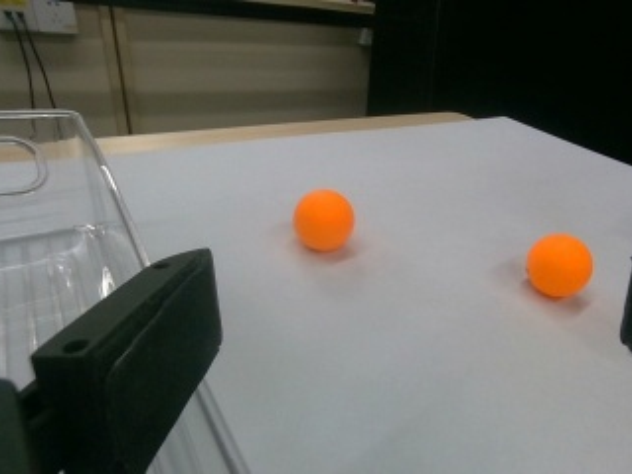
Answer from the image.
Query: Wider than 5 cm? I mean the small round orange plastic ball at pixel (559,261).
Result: nope
